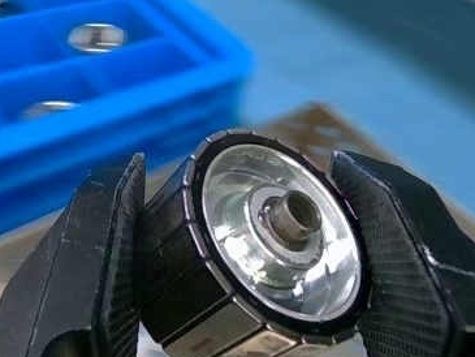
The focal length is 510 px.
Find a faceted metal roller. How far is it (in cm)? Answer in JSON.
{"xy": [255, 283], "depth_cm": 7.4}
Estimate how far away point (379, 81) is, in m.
0.361
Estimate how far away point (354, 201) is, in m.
0.090
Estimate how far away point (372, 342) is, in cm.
8.0
